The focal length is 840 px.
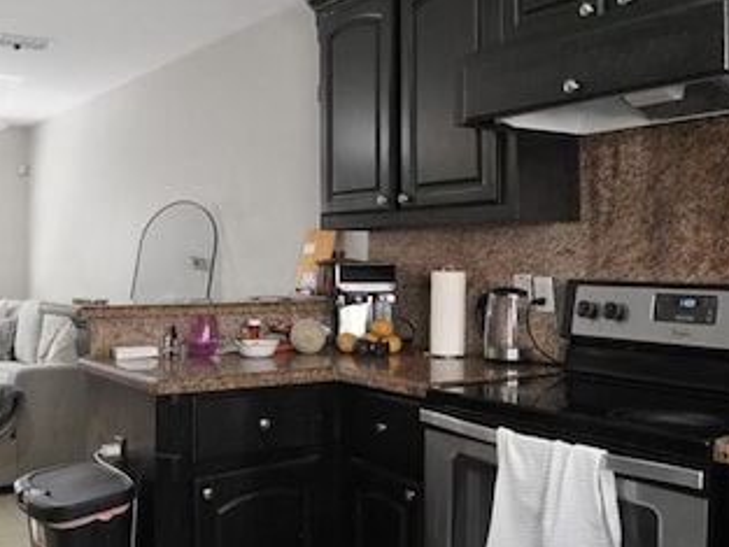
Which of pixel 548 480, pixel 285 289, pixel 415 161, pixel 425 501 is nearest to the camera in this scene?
pixel 548 480

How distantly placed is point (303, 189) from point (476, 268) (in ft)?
3.98

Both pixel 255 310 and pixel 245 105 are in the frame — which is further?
pixel 245 105

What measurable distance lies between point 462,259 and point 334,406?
2.71 ft

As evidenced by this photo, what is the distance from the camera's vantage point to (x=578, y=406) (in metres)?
2.16

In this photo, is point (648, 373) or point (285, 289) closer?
point (648, 373)

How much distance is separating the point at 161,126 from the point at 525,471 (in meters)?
4.03

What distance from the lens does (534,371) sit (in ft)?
9.08

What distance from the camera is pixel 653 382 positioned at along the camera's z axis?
2.52m

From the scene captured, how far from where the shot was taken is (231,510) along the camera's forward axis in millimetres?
2558

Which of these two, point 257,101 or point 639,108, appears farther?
point 257,101

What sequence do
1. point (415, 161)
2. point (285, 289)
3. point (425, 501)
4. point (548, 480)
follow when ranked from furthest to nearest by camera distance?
point (285, 289) → point (415, 161) → point (425, 501) → point (548, 480)

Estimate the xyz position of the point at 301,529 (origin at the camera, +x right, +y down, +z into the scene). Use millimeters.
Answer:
(-208, 815, 2713)

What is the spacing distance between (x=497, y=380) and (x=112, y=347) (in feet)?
4.35

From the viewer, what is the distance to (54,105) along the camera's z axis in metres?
6.68

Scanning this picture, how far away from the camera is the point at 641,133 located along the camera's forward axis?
2.68m

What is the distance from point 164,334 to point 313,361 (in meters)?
0.58

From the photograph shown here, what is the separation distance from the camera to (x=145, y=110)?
18.3ft

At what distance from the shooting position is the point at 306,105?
4.05 metres

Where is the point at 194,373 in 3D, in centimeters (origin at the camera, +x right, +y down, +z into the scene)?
(-52, 31, 254)

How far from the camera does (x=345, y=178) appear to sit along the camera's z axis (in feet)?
10.9

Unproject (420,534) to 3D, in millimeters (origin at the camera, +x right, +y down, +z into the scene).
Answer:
(151, 748, 2492)

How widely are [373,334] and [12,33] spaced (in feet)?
9.53
